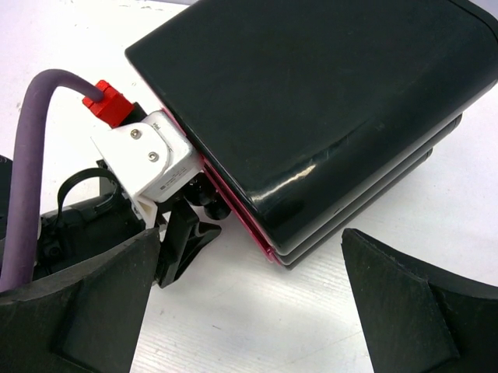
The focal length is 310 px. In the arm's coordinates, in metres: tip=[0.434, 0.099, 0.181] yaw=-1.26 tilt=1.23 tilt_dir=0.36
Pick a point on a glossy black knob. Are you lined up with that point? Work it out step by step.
Glossy black knob: pixel (216, 210)
Spot straight below the gripper: (275, 277)
Offset right in the image ≈ -0.052 m
Offset up in the image ≈ 0.060 m
Image right, in the arm's axes = (cos(yaw), sin(yaw)) = (cos(-1.26), sin(-1.26)) = (0.306, -0.952)
Image up, in the arm's axes = (-sin(yaw), cos(yaw)) = (0.952, 0.306)
Move = offset right × image right + offset up × image up = -0.052 × (0.306, -0.952) + 0.060 × (0.952, 0.306) = (0.041, 0.068) m
Goal = tip + move = (0.434, 0.099) + (0.041, 0.068) = (0.475, 0.167) m
Distance to move = √(0.041² + 0.068²) = 0.079 m
Lined up (within 0.02 m)? 0.079 ≥ 0.02, so no
